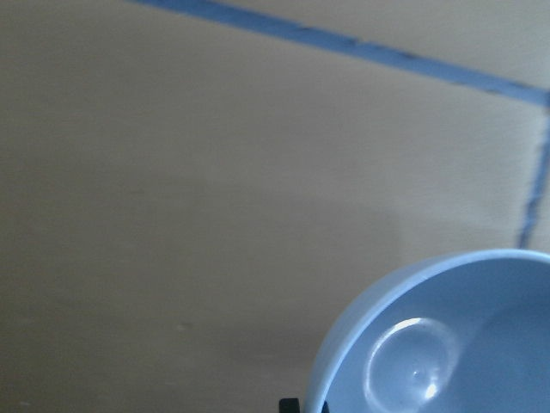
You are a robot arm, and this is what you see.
Point (x=176, y=306) lies at roughly 21 centimeters from the camera.
From the viewpoint of this photo, point (x=420, y=77) is 23 centimeters away.
Between point (x=516, y=188) and point (x=45, y=264), the lens is nearest to point (x=45, y=264).
The picture puts point (x=324, y=323) at a depth of 23 centimeters.
Point (x=20, y=188) is at a depth of 19 centimeters.
